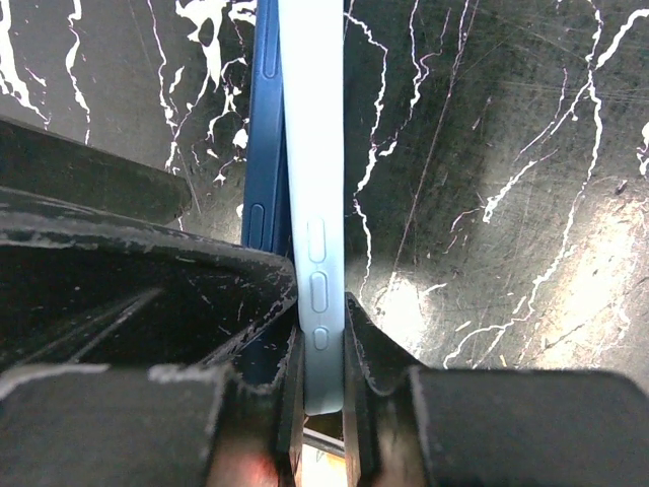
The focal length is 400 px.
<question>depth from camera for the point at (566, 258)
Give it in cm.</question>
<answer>~15.1 centimetres</answer>
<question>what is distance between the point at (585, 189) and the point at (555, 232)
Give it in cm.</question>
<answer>~1.8 centimetres</answer>
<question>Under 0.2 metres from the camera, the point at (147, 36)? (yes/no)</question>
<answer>Yes</answer>
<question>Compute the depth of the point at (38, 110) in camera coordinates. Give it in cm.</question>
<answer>~18.1 centimetres</answer>
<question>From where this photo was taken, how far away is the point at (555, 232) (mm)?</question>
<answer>~149 millimetres</answer>
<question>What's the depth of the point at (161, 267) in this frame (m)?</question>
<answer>~0.070 metres</answer>
